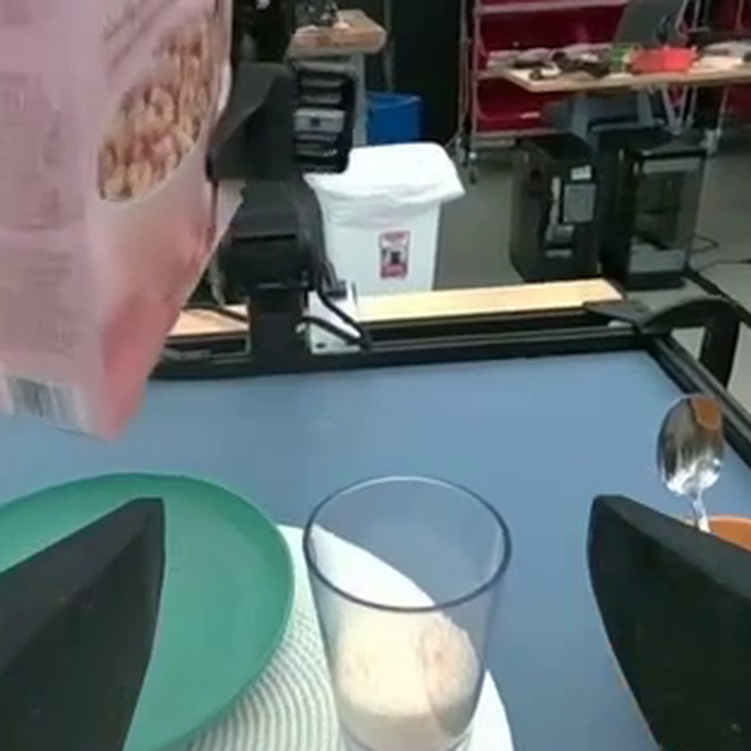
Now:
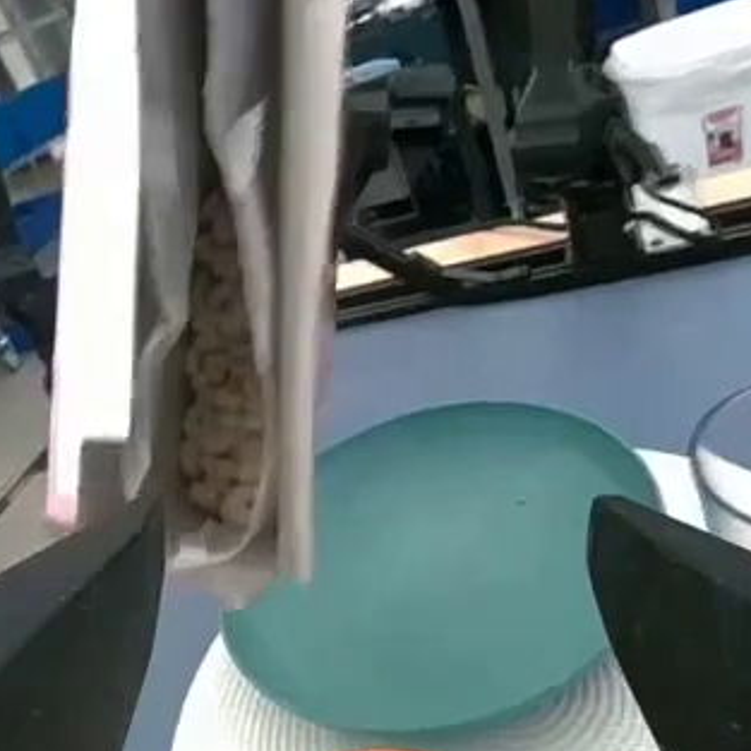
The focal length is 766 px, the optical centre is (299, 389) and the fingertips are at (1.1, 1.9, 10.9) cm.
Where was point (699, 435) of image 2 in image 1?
[316, 514]
